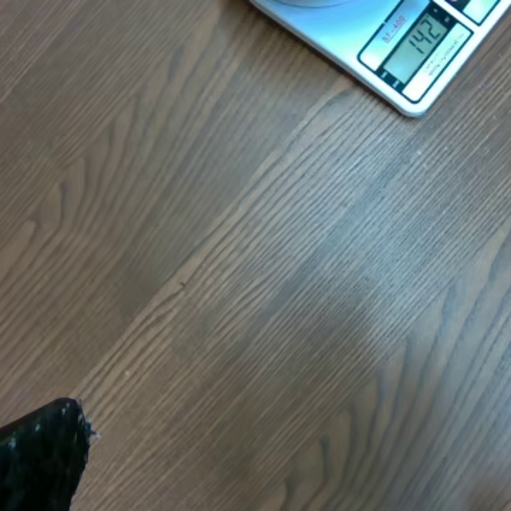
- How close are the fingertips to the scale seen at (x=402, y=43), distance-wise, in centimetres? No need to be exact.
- 31 cm
